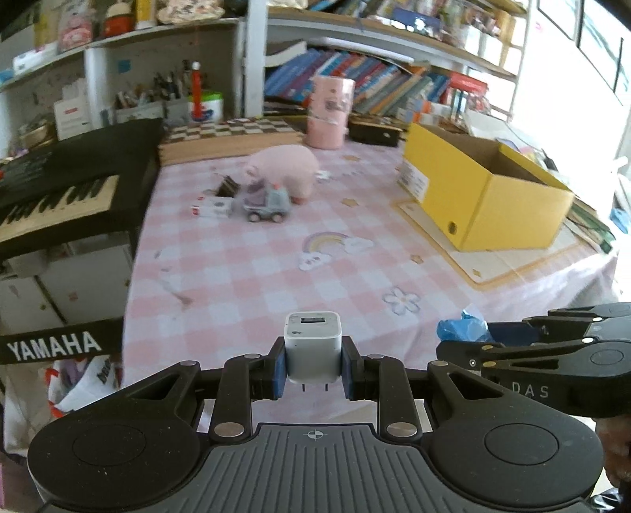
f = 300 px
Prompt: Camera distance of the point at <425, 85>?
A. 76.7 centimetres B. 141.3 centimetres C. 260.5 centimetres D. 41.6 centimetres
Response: A

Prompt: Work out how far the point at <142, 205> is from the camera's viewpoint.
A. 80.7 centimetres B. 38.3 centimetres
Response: B

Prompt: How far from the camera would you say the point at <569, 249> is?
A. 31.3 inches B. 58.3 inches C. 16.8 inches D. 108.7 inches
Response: C

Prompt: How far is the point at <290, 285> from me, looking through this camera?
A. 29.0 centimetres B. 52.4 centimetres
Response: A

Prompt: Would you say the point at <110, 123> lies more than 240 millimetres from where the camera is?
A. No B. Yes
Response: B

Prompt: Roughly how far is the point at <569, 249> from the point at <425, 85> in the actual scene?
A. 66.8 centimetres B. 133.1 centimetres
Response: A

